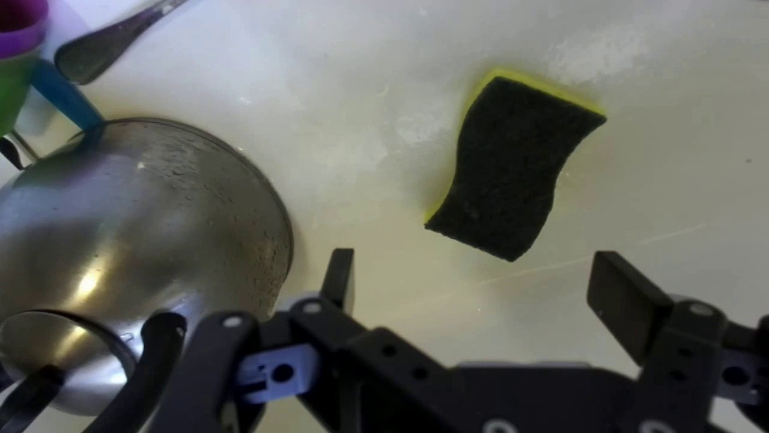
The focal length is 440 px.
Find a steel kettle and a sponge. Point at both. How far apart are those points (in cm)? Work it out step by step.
Steel kettle: pixel (145, 227), depth: about 24.7 cm
Sponge: pixel (527, 125), depth: about 25.8 cm
Difference across the image: about 22.5 cm
Depth difference = 25.8 - 24.7 = 1.1 cm
Total distance = sqrt(difference across the image^2 + depth difference^2) = sqrt(22.5^2 + 1.1^2) = 22.5 cm
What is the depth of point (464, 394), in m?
0.077
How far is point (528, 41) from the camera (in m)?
0.249
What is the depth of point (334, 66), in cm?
26.9
